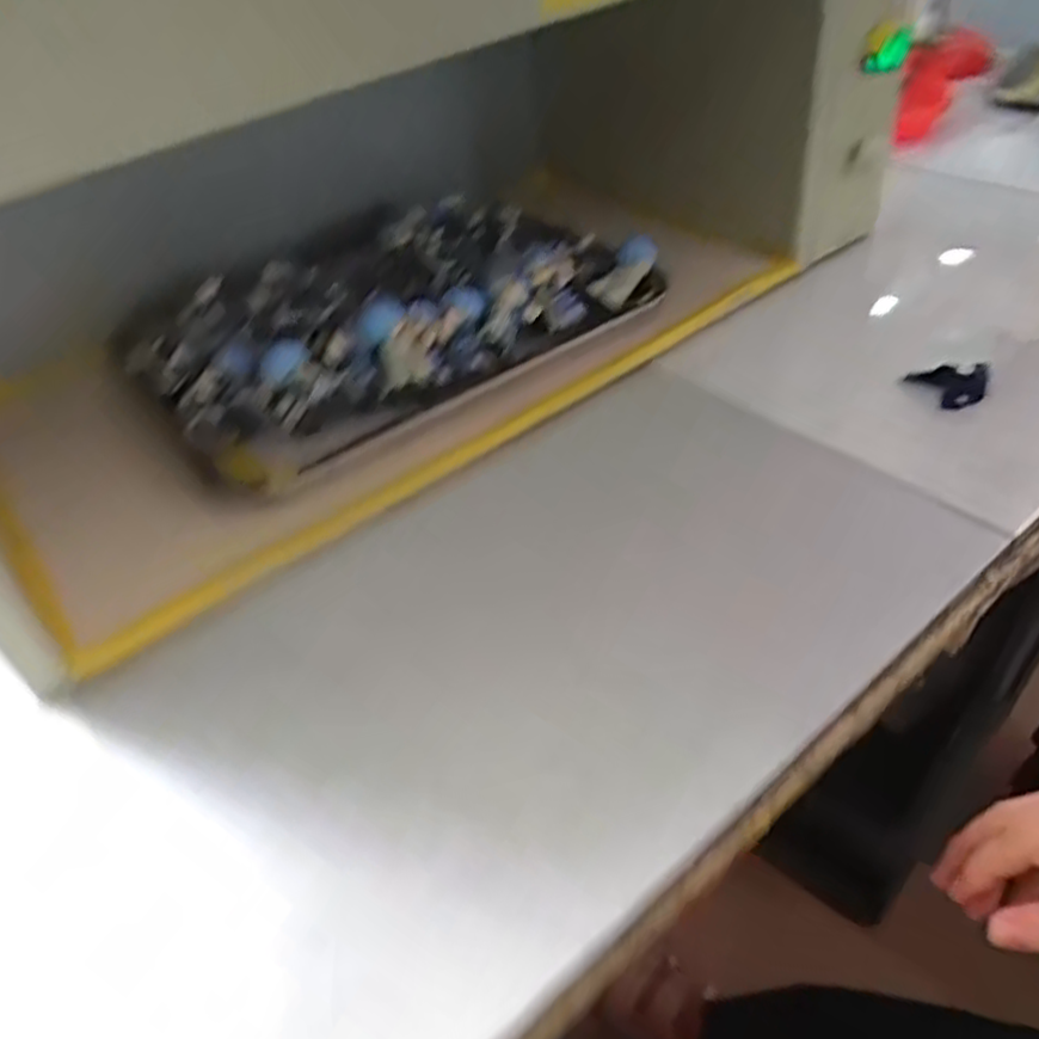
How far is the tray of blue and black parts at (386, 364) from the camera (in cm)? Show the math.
Edges: (193, 465), (649, 238)
Physical span: about 36.3 cm
Apparent span = sqrt((649 - 193)^2 + (465 - 238)^2) = 509 px
Focal length: about 830 px
Distance from the camera = focal length * physical span / apparent span = 830 * 36.3 / 509 = 59.2 cm
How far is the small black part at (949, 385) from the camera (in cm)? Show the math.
Edges: (902, 381), (989, 378)
Physical span: about 5.3 cm
Apparent span = sqrt((989 - 902)^2 + (381 - 378)^2) = 87 px
Distance from the camera = focal length * physical span / apparent span = 830 * 5.3 / 87 = 50.6 cm
